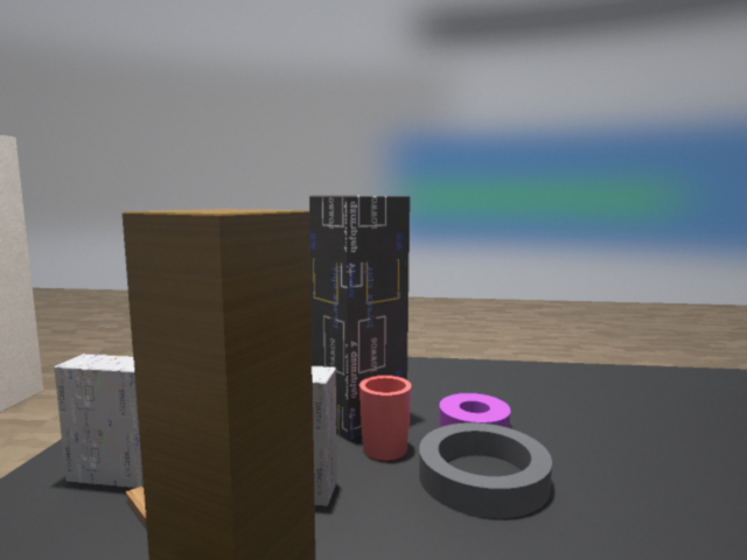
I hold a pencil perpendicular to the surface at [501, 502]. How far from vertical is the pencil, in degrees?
approx. 90°
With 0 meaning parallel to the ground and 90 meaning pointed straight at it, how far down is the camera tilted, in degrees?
approx. 9°
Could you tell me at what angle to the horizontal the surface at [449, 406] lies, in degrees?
approx. 1°
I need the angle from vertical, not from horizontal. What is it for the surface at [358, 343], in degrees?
approx. 0°
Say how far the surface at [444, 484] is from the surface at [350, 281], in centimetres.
approx. 18.9 cm
